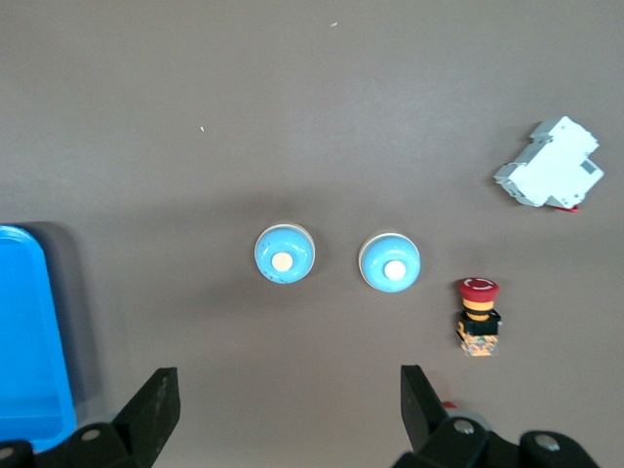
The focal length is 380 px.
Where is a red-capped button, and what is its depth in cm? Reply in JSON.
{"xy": [478, 290], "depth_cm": 37.9}
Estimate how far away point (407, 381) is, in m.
0.14
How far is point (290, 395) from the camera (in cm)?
44.1
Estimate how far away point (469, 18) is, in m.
0.36
